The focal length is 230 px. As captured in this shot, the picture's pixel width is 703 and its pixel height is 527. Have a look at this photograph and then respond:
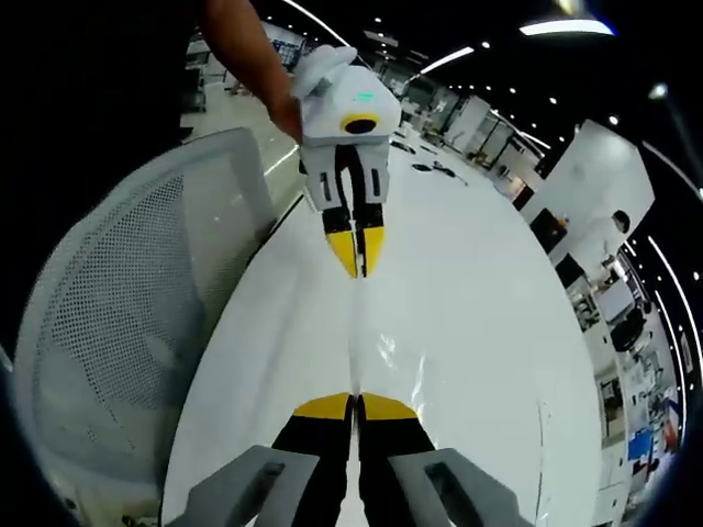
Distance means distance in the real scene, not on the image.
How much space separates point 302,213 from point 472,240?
1.557 feet

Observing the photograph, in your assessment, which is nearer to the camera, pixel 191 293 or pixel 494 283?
pixel 191 293

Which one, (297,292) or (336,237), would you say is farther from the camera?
(297,292)

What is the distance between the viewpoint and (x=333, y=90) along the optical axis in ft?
0.379

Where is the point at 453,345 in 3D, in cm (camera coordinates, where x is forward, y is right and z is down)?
(33.1, 15.8, 9.9)

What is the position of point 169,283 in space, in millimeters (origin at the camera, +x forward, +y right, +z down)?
(193, -196, 1)

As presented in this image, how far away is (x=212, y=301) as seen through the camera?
251 millimetres

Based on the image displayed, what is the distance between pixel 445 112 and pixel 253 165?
6.380 m

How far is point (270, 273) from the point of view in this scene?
0.291m

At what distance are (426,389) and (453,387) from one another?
50 mm

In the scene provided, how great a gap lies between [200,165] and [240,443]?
1.022 ft

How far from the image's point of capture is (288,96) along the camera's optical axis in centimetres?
16.0

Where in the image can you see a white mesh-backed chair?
[121, 318]

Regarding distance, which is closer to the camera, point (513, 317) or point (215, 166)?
point (215, 166)

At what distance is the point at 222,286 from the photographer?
269mm

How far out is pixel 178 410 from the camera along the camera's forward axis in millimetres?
159

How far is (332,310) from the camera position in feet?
0.960

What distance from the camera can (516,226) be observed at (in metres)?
0.959
